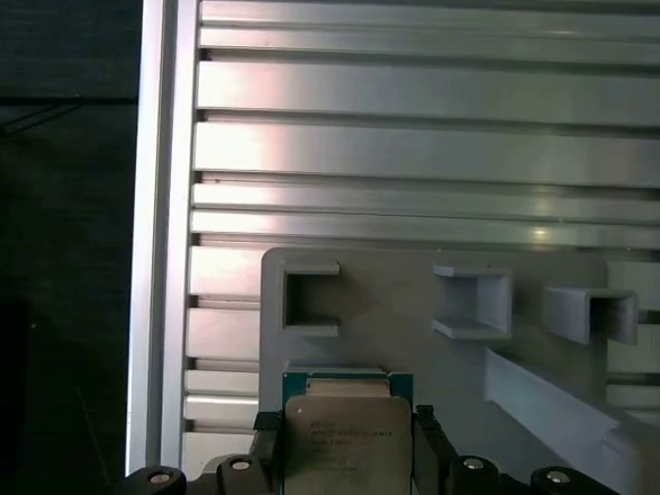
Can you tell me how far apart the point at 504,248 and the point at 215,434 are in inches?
8.68

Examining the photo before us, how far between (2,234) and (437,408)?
1254 millimetres

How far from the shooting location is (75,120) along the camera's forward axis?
113.5cm

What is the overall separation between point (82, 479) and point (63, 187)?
2.476 feet

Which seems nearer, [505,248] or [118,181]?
[505,248]

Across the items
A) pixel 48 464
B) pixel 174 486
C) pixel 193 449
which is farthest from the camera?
pixel 48 464

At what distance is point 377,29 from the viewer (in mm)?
288

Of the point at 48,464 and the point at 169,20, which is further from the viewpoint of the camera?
the point at 48,464

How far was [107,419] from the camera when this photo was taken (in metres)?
1.119

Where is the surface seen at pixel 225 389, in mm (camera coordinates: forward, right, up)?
(285, -67, -91)

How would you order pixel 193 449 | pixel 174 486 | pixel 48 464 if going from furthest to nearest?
pixel 48 464 > pixel 193 449 > pixel 174 486

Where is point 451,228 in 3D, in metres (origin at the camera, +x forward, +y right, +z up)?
(0.287, 0.078, 0.012)

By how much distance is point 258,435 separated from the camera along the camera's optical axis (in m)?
0.135

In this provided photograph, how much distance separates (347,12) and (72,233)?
108.6 centimetres

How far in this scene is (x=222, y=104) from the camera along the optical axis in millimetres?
285

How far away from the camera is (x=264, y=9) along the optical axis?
0.940ft

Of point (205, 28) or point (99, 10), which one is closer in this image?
point (205, 28)

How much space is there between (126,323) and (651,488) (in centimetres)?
117.0

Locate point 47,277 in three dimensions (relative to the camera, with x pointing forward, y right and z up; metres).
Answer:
(1.125, -0.728, -0.077)

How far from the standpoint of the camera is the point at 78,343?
3.679ft

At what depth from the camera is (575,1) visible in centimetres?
29.0

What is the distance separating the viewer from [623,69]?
291 mm

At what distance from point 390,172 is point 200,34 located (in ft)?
0.500
